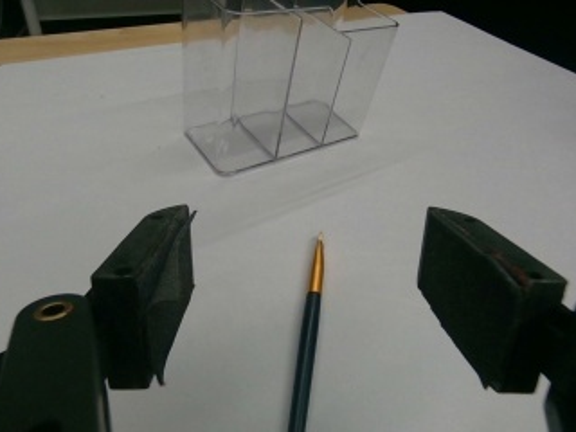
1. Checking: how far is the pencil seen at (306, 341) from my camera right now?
roughly 177 mm
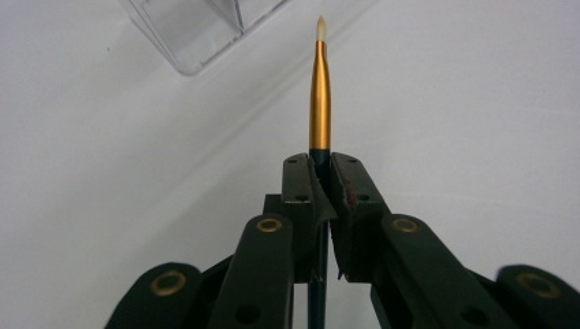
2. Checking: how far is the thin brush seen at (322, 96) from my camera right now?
roughly 103 mm
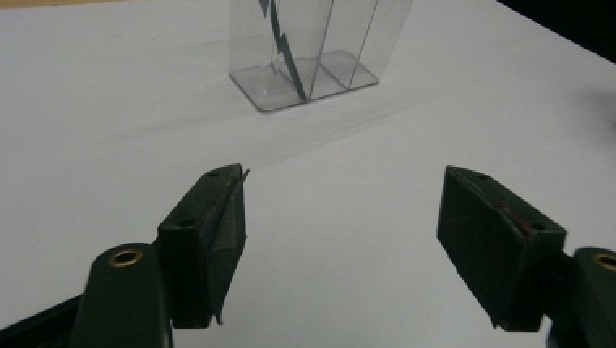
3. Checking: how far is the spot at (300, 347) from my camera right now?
roughly 156 mm
